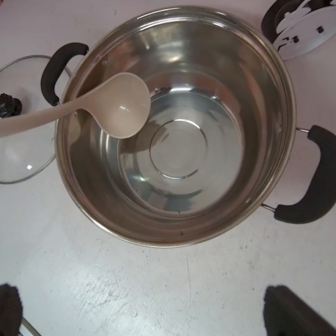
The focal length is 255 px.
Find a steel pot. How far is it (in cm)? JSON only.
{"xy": [248, 66], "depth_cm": 29.8}
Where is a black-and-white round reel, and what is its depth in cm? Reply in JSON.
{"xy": [311, 18], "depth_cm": 30.7}
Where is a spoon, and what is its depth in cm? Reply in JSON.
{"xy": [123, 109], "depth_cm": 35.7}
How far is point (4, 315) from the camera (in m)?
0.085
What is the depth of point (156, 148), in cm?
39.9
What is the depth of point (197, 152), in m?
0.381
